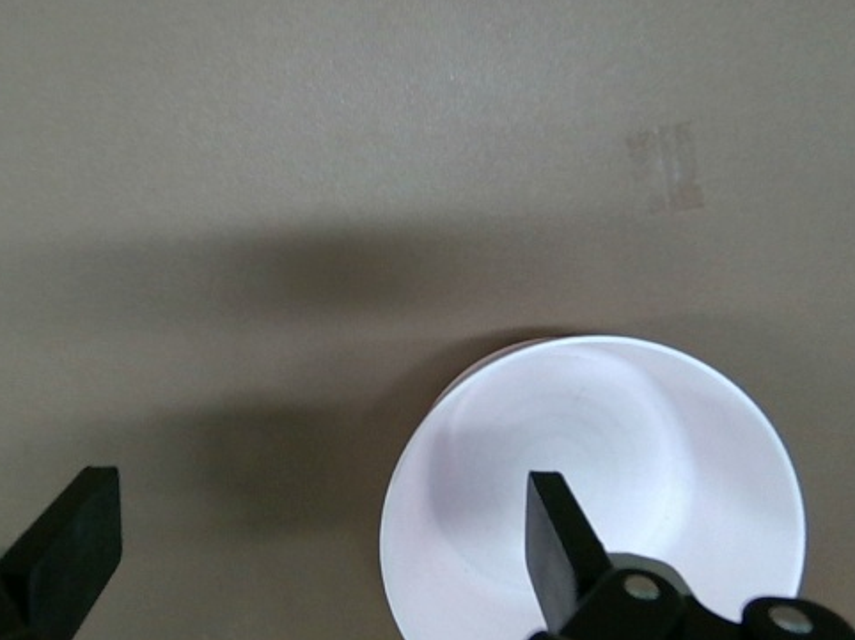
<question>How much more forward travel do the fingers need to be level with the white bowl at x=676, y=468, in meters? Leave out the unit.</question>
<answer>0.065</answer>
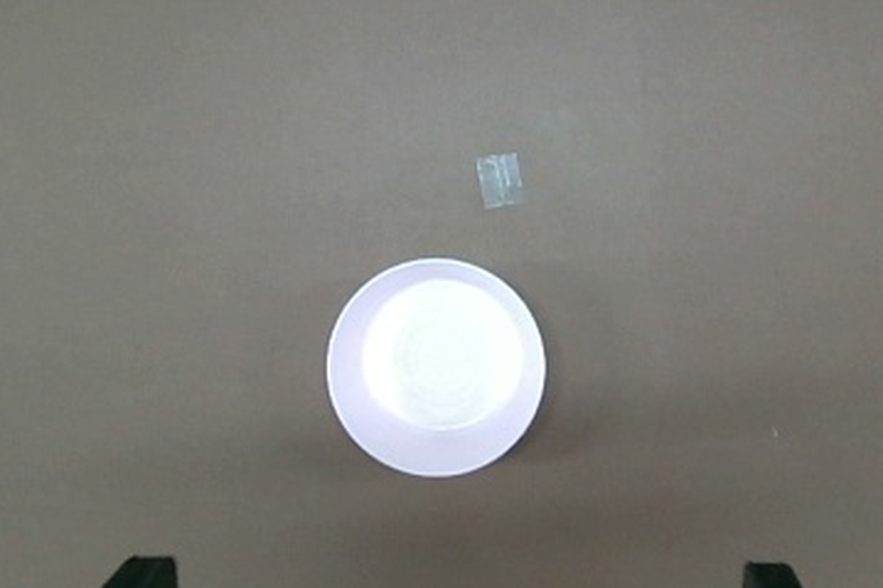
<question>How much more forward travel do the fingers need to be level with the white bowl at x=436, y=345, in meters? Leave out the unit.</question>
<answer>0.398</answer>
